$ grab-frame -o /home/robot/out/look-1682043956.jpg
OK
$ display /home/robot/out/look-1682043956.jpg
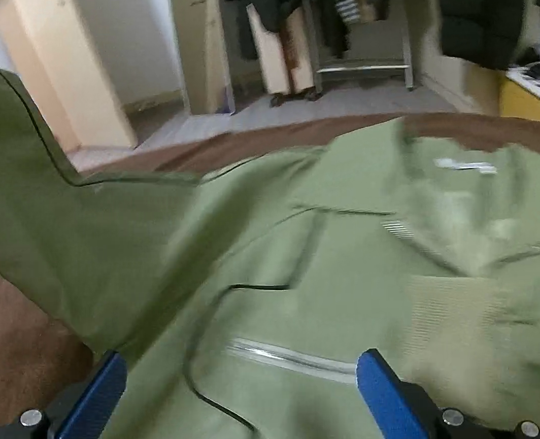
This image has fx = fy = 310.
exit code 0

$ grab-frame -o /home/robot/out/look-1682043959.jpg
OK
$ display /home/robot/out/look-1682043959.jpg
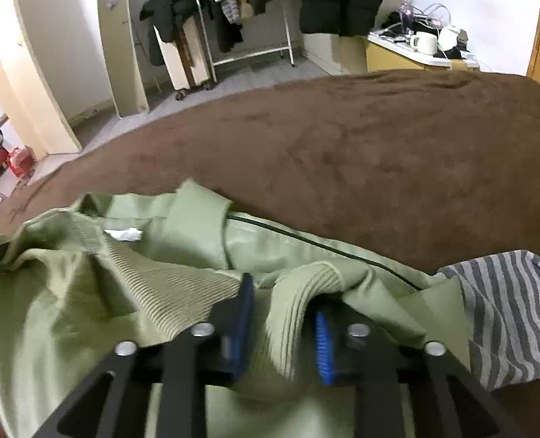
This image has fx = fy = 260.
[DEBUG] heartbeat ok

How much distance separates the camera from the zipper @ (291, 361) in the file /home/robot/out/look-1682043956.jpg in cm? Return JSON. {"result_cm": 17.7}
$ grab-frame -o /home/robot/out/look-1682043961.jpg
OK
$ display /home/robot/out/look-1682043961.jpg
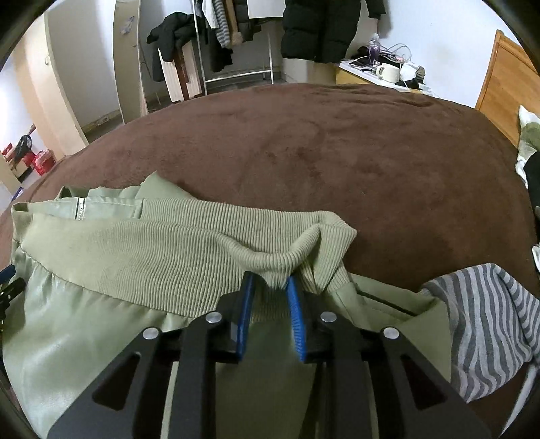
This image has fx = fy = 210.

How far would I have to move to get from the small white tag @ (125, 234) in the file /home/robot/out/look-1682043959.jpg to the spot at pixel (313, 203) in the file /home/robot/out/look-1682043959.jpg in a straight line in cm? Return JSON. {"result_cm": 18.1}
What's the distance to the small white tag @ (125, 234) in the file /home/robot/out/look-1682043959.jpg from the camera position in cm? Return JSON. {"result_cm": 21.4}
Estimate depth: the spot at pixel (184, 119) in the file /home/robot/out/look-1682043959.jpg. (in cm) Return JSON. {"result_cm": 36.7}
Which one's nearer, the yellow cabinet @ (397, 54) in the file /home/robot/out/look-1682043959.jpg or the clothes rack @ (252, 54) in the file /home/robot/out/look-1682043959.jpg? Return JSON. {"result": "yellow cabinet"}
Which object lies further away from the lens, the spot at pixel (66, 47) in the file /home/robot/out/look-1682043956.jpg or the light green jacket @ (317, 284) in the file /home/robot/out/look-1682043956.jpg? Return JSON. {"result": "spot at pixel (66, 47) in the file /home/robot/out/look-1682043956.jpg"}
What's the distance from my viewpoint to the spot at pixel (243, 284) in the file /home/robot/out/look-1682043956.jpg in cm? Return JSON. {"result_cm": 22.0}
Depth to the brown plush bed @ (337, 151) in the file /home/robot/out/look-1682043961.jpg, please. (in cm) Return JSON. {"result_cm": 19.8}
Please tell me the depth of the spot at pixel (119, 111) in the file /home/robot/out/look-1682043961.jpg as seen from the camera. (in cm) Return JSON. {"result_cm": 142.5}
